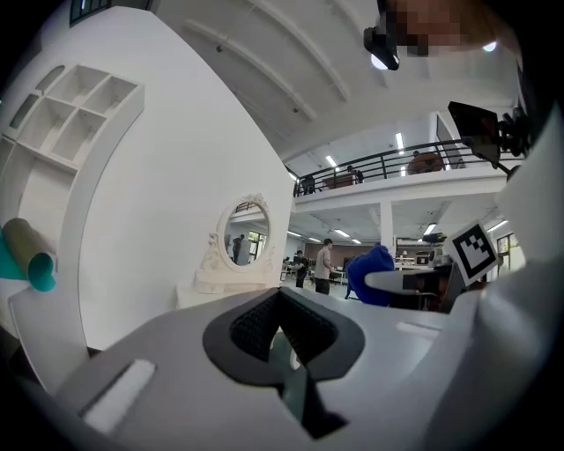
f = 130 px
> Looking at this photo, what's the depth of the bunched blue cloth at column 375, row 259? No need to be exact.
Along the camera's viewing axis, the bunched blue cloth at column 375, row 259 is 0.16 meters out.
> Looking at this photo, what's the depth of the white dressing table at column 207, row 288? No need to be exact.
Along the camera's viewing axis, the white dressing table at column 207, row 288 is 0.75 meters out.
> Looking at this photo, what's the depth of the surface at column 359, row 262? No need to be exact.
Along the camera's viewing axis, the surface at column 359, row 262 is 0.18 meters out.
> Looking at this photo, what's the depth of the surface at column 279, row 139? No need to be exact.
Along the camera's viewing axis, the surface at column 279, row 139 is 5.13 meters out.
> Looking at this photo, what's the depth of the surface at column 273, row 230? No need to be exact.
Along the camera's viewing axis, the surface at column 273, row 230 is 1.33 meters out.
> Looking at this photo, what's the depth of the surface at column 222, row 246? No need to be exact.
Along the camera's viewing axis, the surface at column 222, row 246 is 0.96 meters out.
